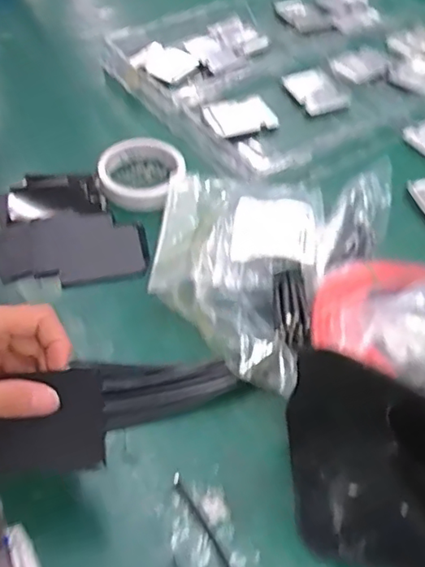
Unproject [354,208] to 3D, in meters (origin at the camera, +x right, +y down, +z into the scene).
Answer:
(0.137, -0.073, 0.552)

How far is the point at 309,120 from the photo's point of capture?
708 millimetres

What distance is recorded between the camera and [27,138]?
2.549 feet

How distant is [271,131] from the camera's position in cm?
68.2

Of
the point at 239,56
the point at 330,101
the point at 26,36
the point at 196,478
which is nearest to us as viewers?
the point at 196,478

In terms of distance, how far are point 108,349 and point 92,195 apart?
17.9 cm

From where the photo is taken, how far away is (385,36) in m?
0.786

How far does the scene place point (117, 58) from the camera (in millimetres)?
722

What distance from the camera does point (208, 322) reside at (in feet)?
1.596

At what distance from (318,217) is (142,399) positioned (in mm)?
244

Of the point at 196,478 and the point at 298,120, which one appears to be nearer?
the point at 196,478

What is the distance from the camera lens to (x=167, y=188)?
0.582 m

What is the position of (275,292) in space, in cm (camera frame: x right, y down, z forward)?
(5.1, 0.6, 47.9)

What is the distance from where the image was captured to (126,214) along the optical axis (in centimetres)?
57.8

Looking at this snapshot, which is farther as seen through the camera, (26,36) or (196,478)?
(26,36)

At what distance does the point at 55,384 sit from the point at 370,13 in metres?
0.761

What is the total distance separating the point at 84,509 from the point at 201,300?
0.181 m

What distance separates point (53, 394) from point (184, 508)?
130 millimetres

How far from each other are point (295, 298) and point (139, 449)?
16.4cm

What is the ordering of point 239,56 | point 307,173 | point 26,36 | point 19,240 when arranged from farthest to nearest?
point 26,36, point 239,56, point 307,173, point 19,240

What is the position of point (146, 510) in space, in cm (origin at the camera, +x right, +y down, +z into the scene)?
(-4.5, 15.3, 40.3)

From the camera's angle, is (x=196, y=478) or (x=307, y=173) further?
(x=307, y=173)

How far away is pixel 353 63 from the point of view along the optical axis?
766mm
